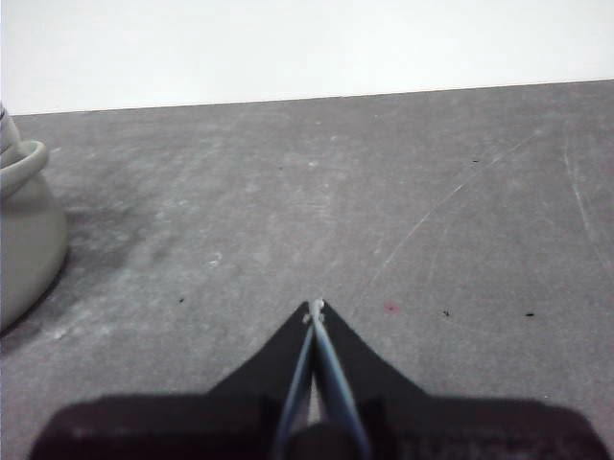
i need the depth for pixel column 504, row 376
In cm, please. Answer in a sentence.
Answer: Pixel column 504, row 376 has a depth from the camera of 24.8 cm.
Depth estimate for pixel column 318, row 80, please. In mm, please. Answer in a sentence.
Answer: Pixel column 318, row 80 lies at roughly 746 mm from the camera.
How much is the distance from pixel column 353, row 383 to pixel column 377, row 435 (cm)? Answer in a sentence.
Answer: The Euclidean distance from pixel column 353, row 383 to pixel column 377, row 435 measures 2.0 cm.
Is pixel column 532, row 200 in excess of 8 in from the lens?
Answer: yes
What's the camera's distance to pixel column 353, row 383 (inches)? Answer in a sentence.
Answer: The camera sees pixel column 353, row 383 at a depth of 3.2 in.
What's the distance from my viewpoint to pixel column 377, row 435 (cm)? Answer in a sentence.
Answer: The range from the camera to pixel column 377, row 435 is 6.2 cm.
